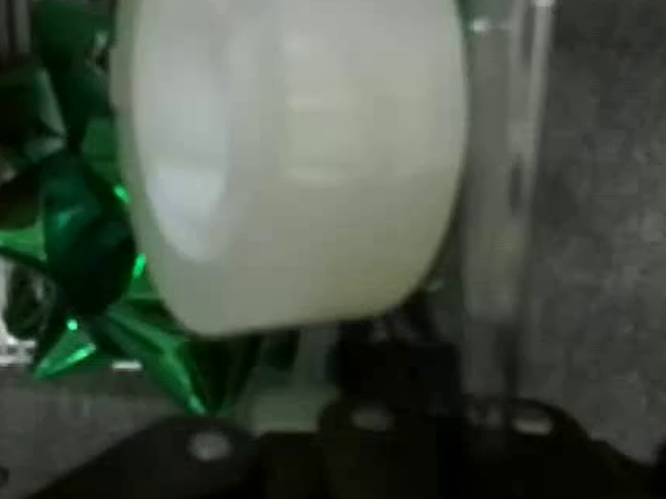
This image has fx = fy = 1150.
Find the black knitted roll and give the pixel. I don't see a black knitted roll.
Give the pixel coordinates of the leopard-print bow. There isn't a leopard-print bow in this view.
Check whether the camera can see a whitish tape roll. yes
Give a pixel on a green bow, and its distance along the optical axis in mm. (74, 225), 173 millimeters
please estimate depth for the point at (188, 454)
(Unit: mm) Roughly 116 millimeters.
